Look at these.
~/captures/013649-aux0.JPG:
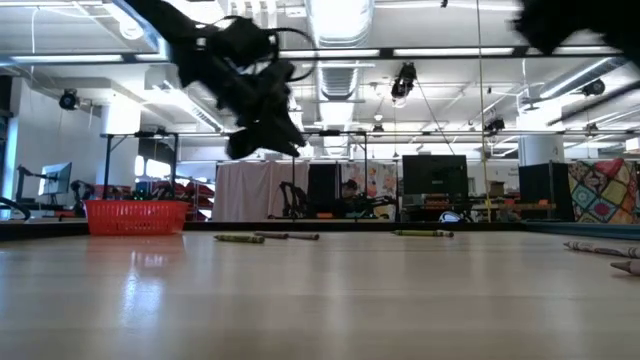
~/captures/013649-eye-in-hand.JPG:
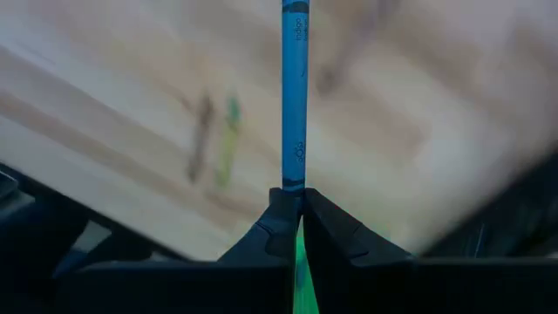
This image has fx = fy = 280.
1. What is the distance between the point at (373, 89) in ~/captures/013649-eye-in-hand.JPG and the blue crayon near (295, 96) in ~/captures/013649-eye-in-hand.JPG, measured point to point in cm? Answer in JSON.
{"result_cm": 15.5}
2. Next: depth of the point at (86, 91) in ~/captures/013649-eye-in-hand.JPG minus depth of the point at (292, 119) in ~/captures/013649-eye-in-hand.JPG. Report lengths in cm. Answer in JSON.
{"result_cm": 17.0}
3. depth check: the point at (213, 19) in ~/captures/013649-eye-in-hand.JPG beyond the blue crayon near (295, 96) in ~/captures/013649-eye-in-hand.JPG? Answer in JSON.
{"result": true}
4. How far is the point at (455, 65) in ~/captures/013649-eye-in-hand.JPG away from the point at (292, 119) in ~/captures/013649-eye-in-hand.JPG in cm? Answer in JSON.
{"result_cm": 17.9}
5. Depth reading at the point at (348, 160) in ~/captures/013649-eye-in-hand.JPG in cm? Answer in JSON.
{"result_cm": 25.4}
